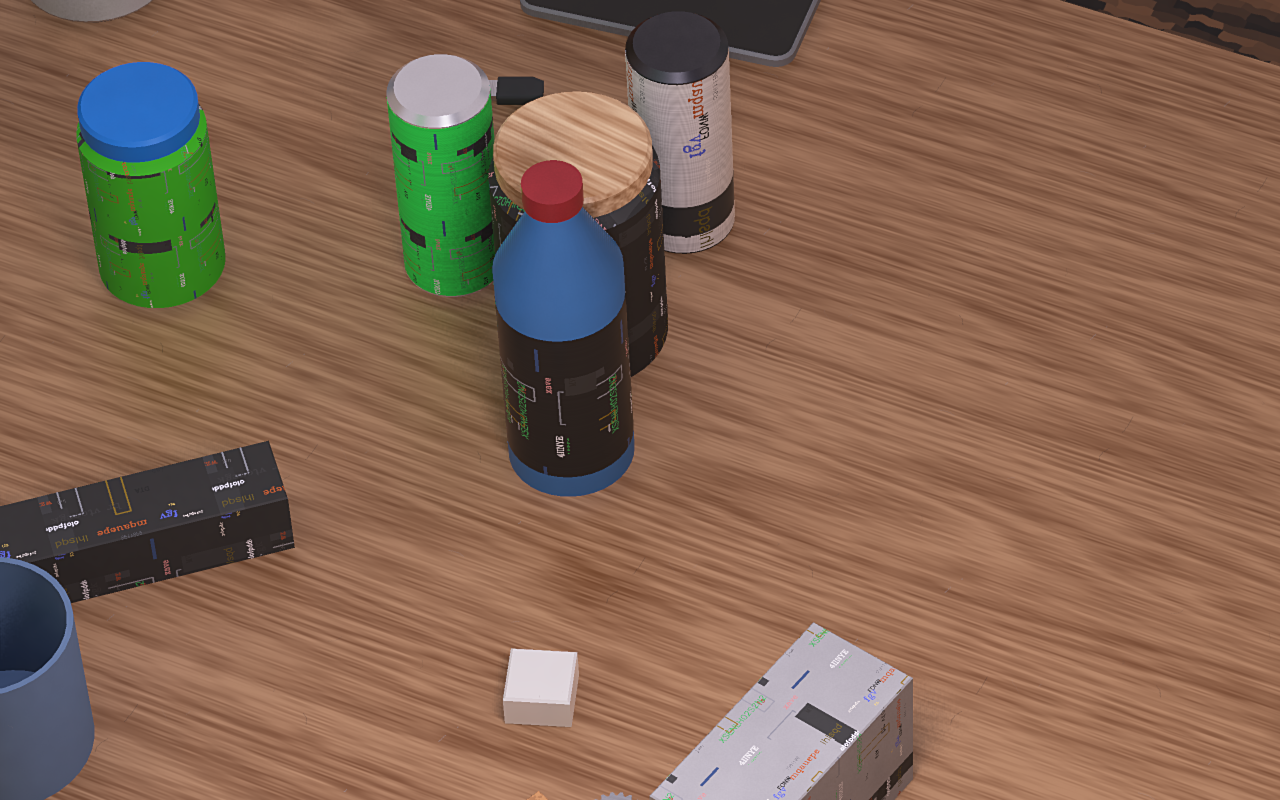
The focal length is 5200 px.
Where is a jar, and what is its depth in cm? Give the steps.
Position in the image: (150, 185)
Endpoints: (131, 63), (168, 306)
Span in the image = √((168 − 131)² + (306 − 63)²) = 246 px
True span ≈ 13.4 cm
Depth = focal length × true span ÷ span in the image = 5200 × 13.4 ÷ 246 = 283.3 cm
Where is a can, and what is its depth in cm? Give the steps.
Position in the image: (443, 172)
Endpoints: (396, 180), (488, 171)
Span in the image = √((488 − 396)² + (180 − 171)²) = 92 px
True span ≈ 4.8 cm
Depth = focal length × true span ÷ span in the image = 5200 × 4.8 ÷ 92 = 271.3 cm
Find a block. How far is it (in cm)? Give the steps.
Position in the image: (541, 687)
Endpoints: (538, 724), (543, 650)
Span in the image = √((543 − 538)² + (724 − 650)²) = 74 px
True span ≈ 3.7 cm
Depth = focal length × true span ÷ span in the image = 5200 × 3.7 ÷ 74 = 260.0 cm
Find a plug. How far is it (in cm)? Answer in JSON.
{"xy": [516, 90], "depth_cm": 282.4}
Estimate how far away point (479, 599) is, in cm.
259.4
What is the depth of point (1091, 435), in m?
2.651
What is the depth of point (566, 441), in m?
2.605
